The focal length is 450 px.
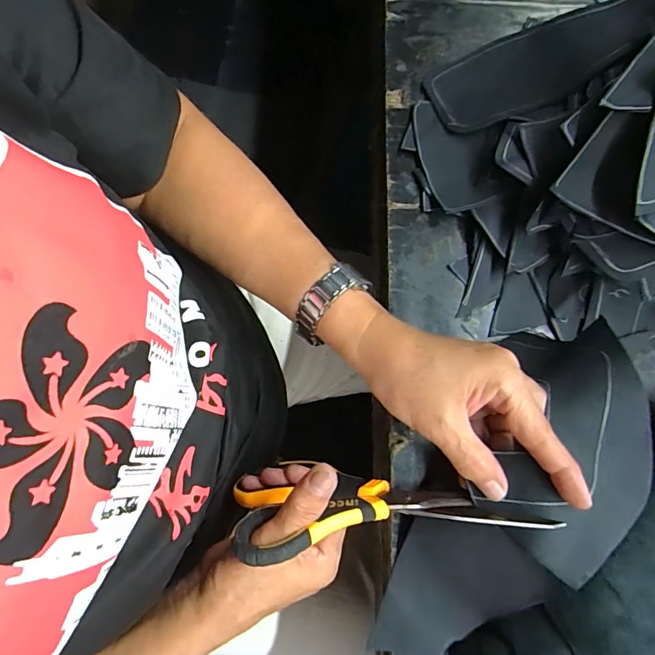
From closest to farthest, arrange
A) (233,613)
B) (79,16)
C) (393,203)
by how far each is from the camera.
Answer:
1. (79,16)
2. (233,613)
3. (393,203)

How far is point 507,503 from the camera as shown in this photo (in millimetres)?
259

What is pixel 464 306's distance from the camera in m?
0.318

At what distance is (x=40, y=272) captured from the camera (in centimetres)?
16.1

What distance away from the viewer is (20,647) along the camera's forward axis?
0.537 feet

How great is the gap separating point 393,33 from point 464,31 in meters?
0.056

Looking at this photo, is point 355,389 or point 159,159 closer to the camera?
point 159,159

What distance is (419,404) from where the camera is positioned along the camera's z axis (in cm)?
24.7

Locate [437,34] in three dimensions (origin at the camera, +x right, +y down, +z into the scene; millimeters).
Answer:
(88, -233, 355)

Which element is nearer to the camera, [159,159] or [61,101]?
[61,101]

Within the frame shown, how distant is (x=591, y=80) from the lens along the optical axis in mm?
304

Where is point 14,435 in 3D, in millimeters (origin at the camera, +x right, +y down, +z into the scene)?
(-112, 39, 159)

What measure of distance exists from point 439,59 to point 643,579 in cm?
37.7

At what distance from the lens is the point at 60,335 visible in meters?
0.168

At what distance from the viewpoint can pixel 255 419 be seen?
34.0 cm

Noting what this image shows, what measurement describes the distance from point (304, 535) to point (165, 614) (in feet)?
0.314

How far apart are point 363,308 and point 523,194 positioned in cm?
13.9

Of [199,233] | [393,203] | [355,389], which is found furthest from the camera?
[355,389]

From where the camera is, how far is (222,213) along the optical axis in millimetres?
285

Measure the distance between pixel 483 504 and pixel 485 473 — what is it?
2.9 centimetres

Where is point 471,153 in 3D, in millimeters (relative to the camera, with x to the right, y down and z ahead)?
(105, -127, 323)

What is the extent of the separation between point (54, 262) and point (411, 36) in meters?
0.327

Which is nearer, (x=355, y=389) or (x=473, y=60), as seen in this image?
(x=473, y=60)
